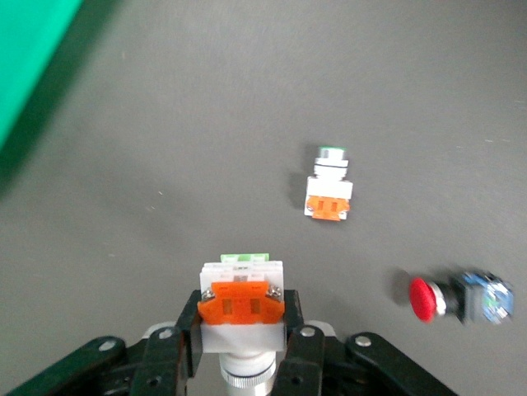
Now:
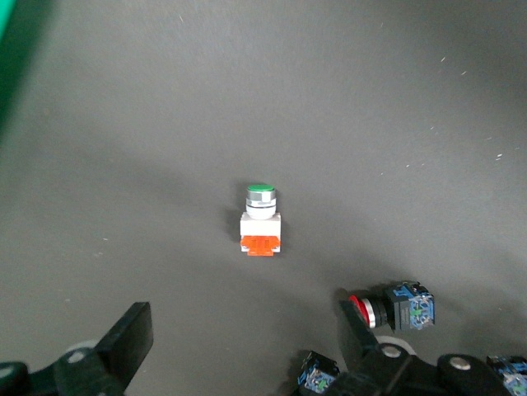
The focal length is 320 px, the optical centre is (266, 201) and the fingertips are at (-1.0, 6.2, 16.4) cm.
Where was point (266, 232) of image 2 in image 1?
[335, 194]
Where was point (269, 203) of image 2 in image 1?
[340, 163]
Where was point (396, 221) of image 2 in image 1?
[471, 200]
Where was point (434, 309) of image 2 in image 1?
[513, 303]
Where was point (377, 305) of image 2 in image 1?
[447, 292]
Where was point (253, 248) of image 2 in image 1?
[319, 211]
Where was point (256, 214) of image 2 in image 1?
[325, 174]
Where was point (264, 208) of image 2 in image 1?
[335, 167]
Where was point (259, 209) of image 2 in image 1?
[329, 168]
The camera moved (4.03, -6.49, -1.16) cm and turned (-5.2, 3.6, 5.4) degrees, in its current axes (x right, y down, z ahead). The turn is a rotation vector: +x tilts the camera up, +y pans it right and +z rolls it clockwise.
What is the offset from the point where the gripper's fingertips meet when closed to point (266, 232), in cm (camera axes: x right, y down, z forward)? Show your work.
Same point in image 1: (335, 194)
Lens distortion: small
With the camera's turn undone = (335, 194) rotated by (5.2, -3.6, -5.4) degrees = (312, 160)
Parallax in y = 160 − 232 = -72 px
Pixels from centre = 160 − 201 = -41 px
Depth = (focal length × move down − pixels from centre × move ahead) ÷ parallax = (320 × (-6.49) − (-41) × (-1.16)) ÷ (-72) = (-2076.8 − 47.56) ÷ (-72) = -2124.36 ÷ (-72) = 29.5 cm
Right of the camera = (x − centre x) × depth ÷ focal length = (266 − 266) × 29.5 ÷ 320 = 0.0 cm
Down from the camera = (y − centre y) × depth ÷ focal length = (232 − 201) × 29.5 ÷ 320 = 2.9 cm
From the fingertips = (right, down, depth) − fingertips = (0.0, 2.9, 29.5) − (-1.0, 6.2, 16.4) = (1.0, -3.3, 13.1) cm
If I closed now, would that point be between the fingertips? no
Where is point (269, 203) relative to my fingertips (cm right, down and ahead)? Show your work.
Same point in image 1: (340, 163)
Lens distortion: small
With the camera's turn undone = (340, 163) rotated by (5.2, -3.6, -5.4) degrees = (315, 128)
Parallax in y = 128 − 203 = -75 px
Pixels from centre = 128 − 201 = -73 px
Depth = (focal length × move down − pixels from centre × move ahead) ÷ parallax = (320 × (-6.49) − (-73) × (-1.16)) ÷ (-75) = (-2076.8 − 84.68) ÷ (-75) = -2161.48 ÷ (-75) = 28.8 cm
Right of the camera = (x − centre x) × depth ÷ focal length = (269 − 266) × 28.8 ÷ 320 = 0.3 cm
Down from the camera = (y − centre y) × depth ÷ focal length = (203 − 201) × 28.8 ÷ 320 = 0.2 cm
From the fingertips = (right, down, depth) − fingertips = (0.3, 0.2, 28.8) − (-1.0, 6.2, 16.4) = (1.3, -6.0, 12.4) cm
If I closed now, would that point be between the fingertips? no
